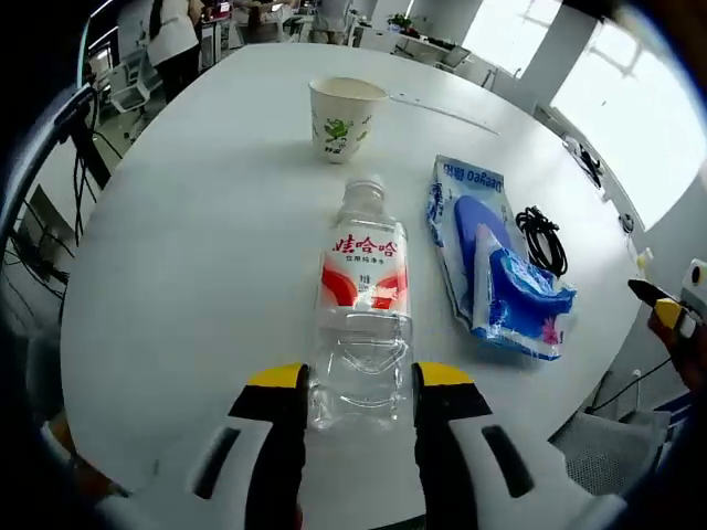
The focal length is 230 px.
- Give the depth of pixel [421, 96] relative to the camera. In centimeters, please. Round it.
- I'd estimate 41 centimeters.
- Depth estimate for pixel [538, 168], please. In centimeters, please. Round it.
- Approximately 41 centimeters.
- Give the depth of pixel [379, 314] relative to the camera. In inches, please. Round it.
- 4 inches from the camera.
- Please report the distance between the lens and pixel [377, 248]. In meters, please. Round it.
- Somewhere near 0.12 meters.
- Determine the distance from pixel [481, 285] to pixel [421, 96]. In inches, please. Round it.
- approx 18 inches
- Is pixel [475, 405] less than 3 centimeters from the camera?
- No.
